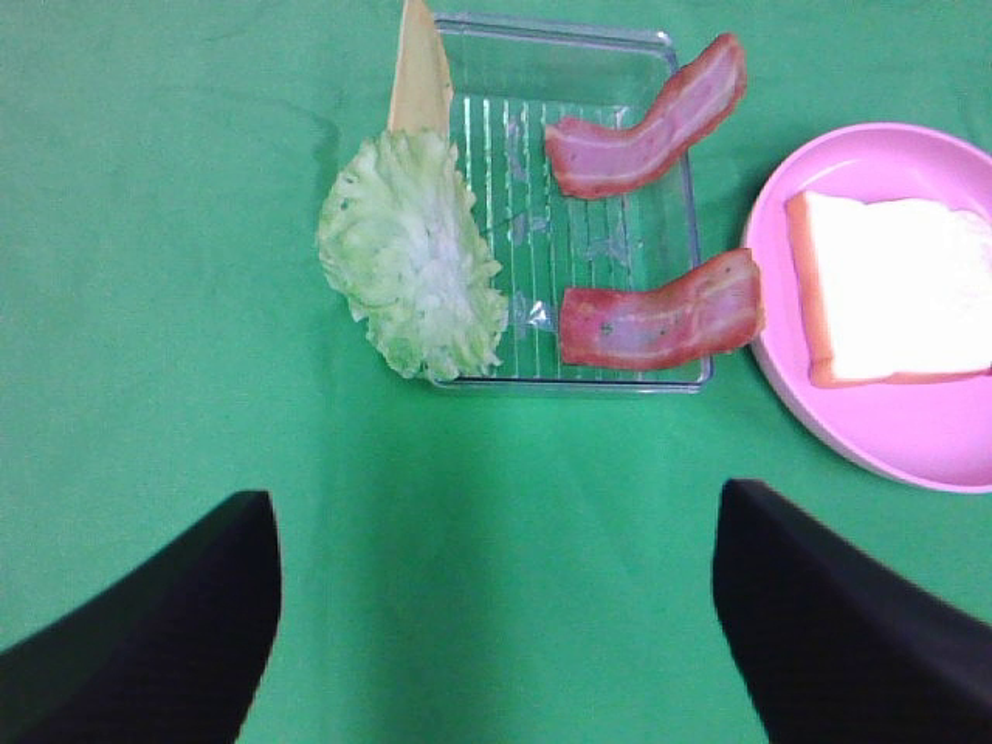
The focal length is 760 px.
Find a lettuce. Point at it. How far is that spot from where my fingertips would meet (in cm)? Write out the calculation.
Where the fingertips would meet: at (492, 539), depth ≈ 12.1 cm
Lettuce: at (411, 256), depth ≈ 33.1 cm
Ahead = object depth - fingertip depth = 33.1 - 12.1 = 21.0 cm
Right of the fingertips ≈ -3.5 cm
Down from the fingertips ≈ -6.7 cm
Distance = √(ahead² + right² + down²) = √(21.0² + (-3.5)² + (-6.7)²) = 22.3 cm
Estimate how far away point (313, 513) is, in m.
0.35
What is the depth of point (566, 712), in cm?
34.7
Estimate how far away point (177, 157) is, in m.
0.39
